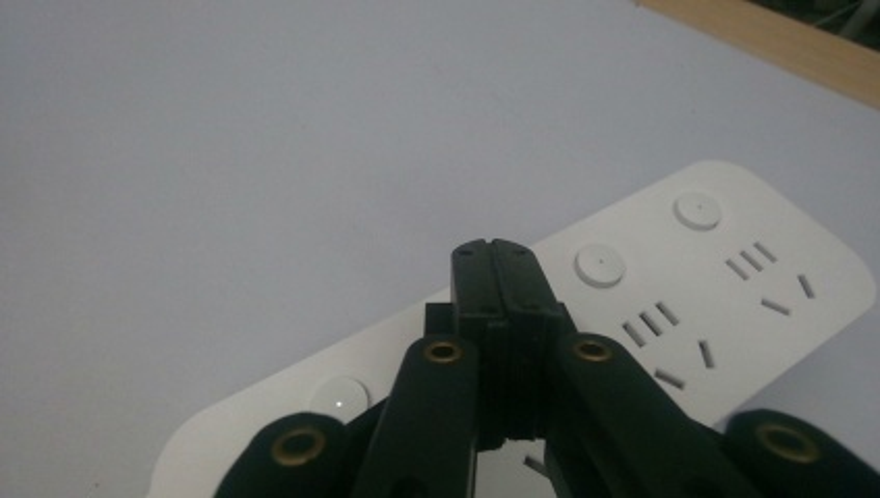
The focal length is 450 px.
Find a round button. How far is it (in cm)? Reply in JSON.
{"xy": [600, 266], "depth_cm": 12.9}
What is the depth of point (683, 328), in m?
0.122
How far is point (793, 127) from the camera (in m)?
0.212
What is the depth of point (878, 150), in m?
0.205
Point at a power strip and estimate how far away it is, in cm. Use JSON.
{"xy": [700, 274], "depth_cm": 13.3}
